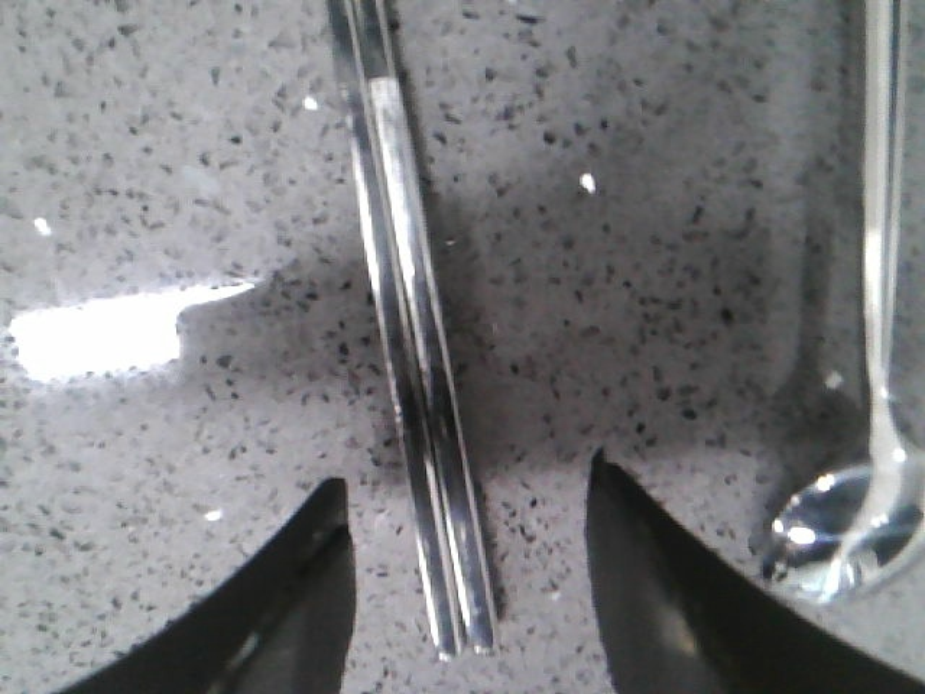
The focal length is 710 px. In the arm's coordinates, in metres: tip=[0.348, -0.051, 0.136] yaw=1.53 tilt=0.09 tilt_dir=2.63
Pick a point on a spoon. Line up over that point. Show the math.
Spoon: at (843, 535)
Spot straight below the gripper: (468, 456)
Offset right in the picture ≈ 0.080 m
Offset up in the picture ≈ -0.024 m
Picture right, in the arm's axes = (cos(yaw), sin(yaw)) = (cos(1.53), sin(1.53)) = (0.041, 0.999)
Picture up, in the arm's axes = (-sin(yaw), cos(yaw)) = (-0.999, 0.041)
Move = offset right · picture right + offset up · picture up = 0.080 · (0.041, 0.999) + (-0.024) · (-0.999, 0.041) = (0.027, 0.079) m
Target = tip + move = (0.348, -0.051) + (0.027, 0.079) = (0.375, 0.028) m
Length of the move = √(0.027² + 0.079²) = 0.083 m
Lined up before moving (within 0.02 m)? 0.083 ≥ 0.02, so no
